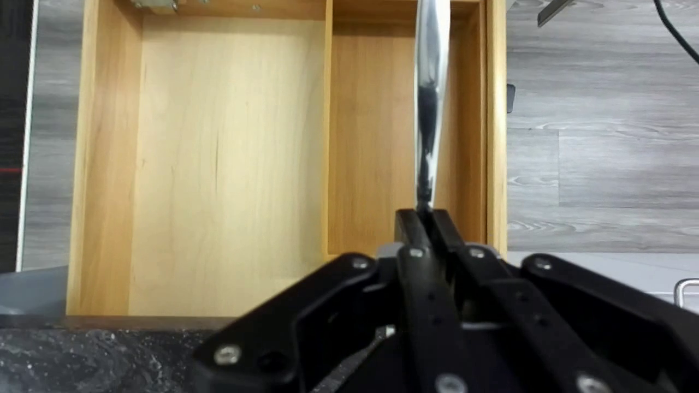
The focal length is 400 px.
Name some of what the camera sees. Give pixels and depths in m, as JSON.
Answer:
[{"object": "handle", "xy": [430, 103], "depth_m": 0.147}]

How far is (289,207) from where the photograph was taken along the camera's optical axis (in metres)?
0.431

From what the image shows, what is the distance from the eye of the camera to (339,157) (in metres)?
0.426

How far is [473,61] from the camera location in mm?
400

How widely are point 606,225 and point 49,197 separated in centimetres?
159.7

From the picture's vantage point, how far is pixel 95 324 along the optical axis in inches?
10.96

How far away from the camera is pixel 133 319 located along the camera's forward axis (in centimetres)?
29.1

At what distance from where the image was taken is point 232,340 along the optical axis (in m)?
0.089

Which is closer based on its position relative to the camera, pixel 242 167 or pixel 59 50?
pixel 242 167

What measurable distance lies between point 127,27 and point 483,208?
398 millimetres

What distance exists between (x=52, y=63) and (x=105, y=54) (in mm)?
1018

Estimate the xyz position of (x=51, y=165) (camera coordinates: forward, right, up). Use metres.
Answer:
(1.131, -0.848, 0.092)

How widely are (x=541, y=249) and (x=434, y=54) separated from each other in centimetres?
116.1

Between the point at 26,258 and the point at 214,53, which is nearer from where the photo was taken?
the point at 214,53

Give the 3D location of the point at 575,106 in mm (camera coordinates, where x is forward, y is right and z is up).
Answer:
(1188, 663, 270)

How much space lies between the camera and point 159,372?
0.268 m

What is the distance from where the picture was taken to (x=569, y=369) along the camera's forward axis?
0.073m

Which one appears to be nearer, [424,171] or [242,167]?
[424,171]
